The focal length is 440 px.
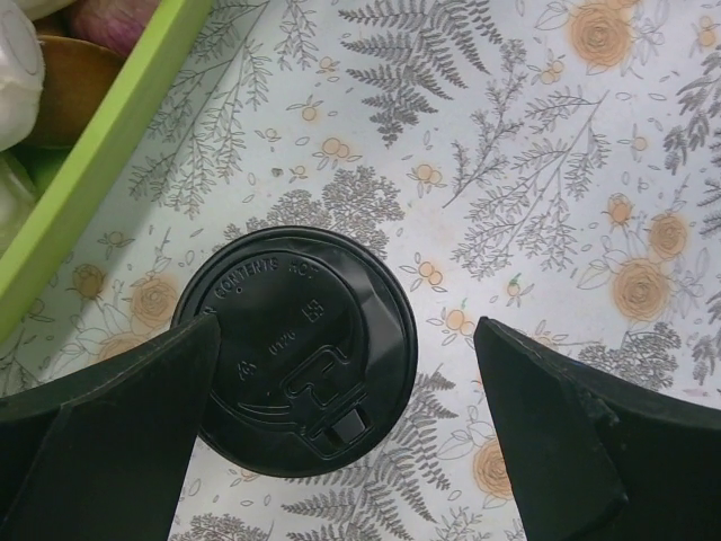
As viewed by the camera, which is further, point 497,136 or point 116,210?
point 497,136

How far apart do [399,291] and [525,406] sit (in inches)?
2.37

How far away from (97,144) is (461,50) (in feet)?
0.727

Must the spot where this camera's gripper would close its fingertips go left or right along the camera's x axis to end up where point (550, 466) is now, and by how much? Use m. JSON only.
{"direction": "right", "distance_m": 0.045}

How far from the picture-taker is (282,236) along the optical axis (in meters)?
0.156

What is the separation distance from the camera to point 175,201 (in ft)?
0.861

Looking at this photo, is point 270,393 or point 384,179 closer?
point 270,393

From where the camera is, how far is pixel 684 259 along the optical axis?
29.4 cm

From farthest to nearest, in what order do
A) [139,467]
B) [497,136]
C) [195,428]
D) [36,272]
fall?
[497,136]
[36,272]
[195,428]
[139,467]

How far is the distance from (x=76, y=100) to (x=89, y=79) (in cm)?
1.2

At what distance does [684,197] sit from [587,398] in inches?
11.43

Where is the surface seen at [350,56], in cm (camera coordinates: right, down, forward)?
(0.0, -13.6, 27.4)

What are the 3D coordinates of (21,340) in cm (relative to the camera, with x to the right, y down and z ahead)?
(-19.0, 3.8, 25.2)

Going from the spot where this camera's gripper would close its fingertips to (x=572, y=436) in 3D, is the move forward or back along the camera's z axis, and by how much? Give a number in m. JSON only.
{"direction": "back", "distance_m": 0.063}

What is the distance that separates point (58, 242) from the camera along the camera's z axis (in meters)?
0.212

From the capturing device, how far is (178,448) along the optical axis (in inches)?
4.61

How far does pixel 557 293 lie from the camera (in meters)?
0.285

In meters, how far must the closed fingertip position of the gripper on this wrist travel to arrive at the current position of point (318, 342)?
0.011

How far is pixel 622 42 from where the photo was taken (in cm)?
29.3

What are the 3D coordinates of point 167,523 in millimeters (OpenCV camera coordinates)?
(-47, 63, 111)

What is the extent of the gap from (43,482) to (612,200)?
0.324m

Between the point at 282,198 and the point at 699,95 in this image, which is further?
the point at 699,95

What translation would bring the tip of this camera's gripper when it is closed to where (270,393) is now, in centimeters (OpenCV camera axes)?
(-2.6, 2.3, 0.1)

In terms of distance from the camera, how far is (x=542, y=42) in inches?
11.31

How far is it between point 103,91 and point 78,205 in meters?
0.054

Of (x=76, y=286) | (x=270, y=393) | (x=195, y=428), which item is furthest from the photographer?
(x=76, y=286)

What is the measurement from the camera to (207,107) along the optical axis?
26.5cm
